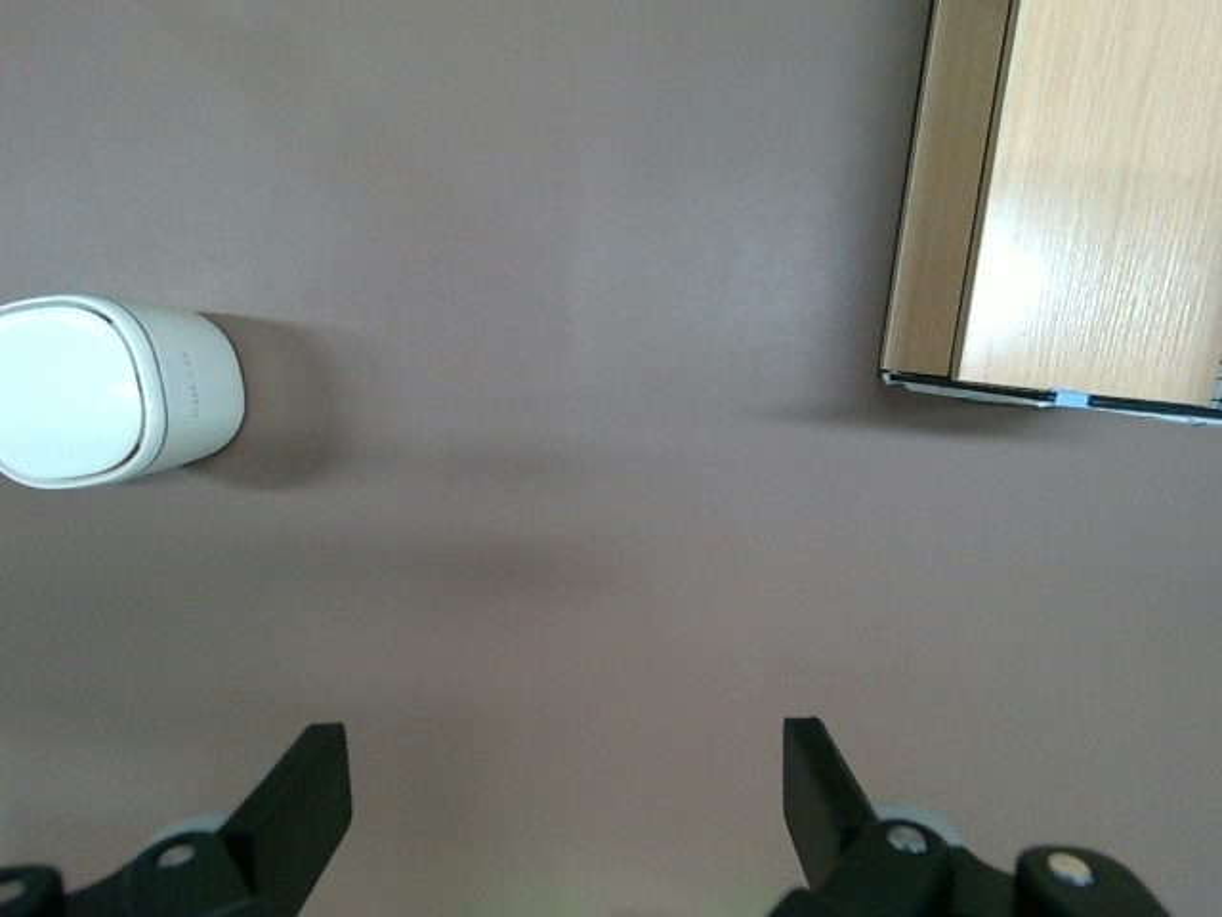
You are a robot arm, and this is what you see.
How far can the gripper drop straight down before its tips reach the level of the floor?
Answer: 461 mm
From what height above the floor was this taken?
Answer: 604 mm
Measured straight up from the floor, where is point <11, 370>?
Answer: 130 mm
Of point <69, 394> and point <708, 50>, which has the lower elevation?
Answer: point <708, 50>
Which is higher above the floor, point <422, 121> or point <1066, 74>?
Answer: point <1066, 74>
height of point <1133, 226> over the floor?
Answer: 155 mm
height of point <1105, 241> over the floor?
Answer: 155 mm
